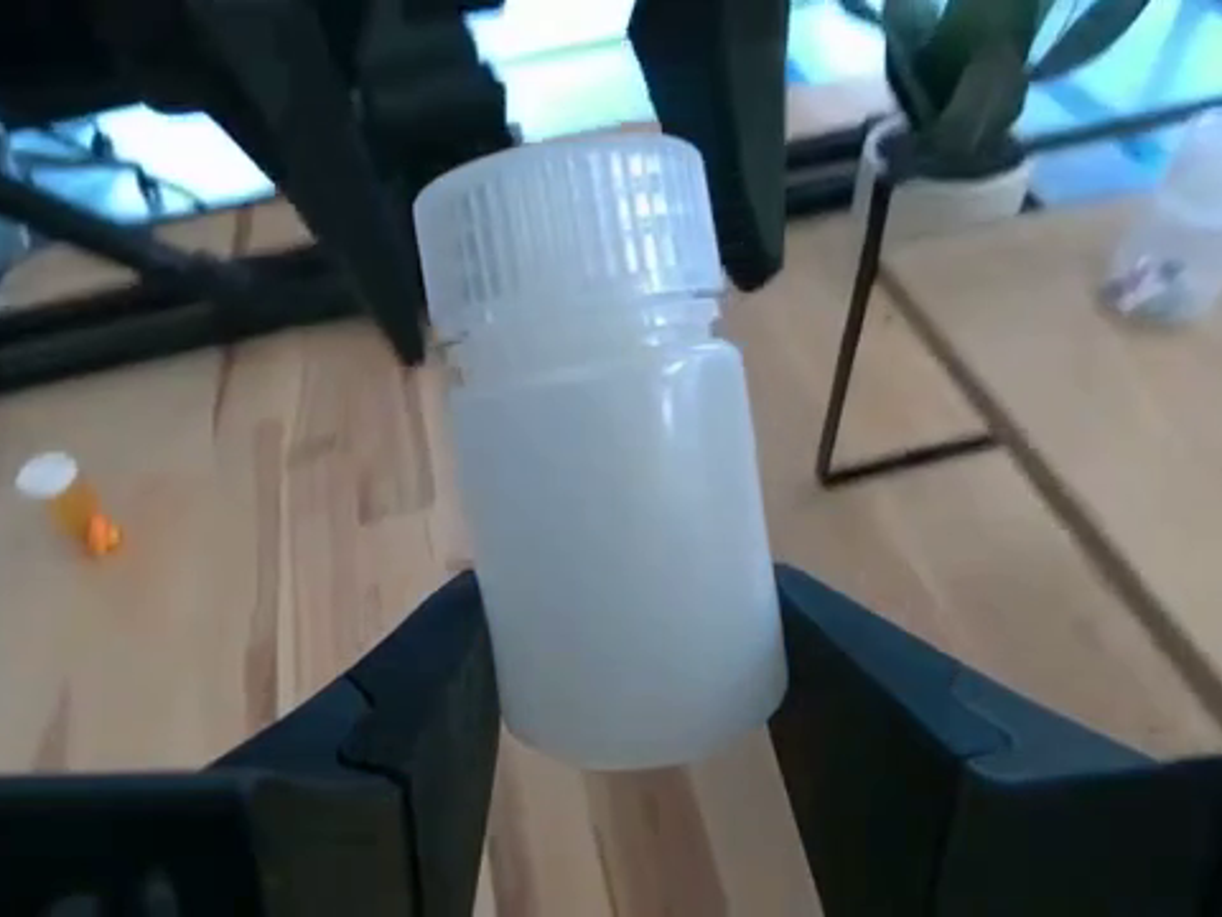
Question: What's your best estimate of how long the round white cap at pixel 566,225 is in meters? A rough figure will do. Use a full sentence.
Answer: The maximum extent of the round white cap at pixel 566,225 is roughly 0.03m.

